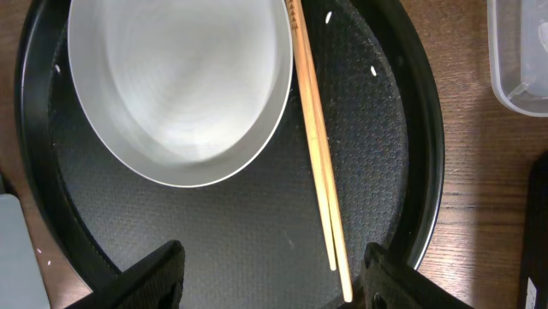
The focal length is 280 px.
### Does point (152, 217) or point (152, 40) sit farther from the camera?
Point (152, 217)

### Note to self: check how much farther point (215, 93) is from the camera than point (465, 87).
49 mm

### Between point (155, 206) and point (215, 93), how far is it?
121 mm

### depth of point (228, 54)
202 mm

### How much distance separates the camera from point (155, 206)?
254 mm

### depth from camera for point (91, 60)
228 mm

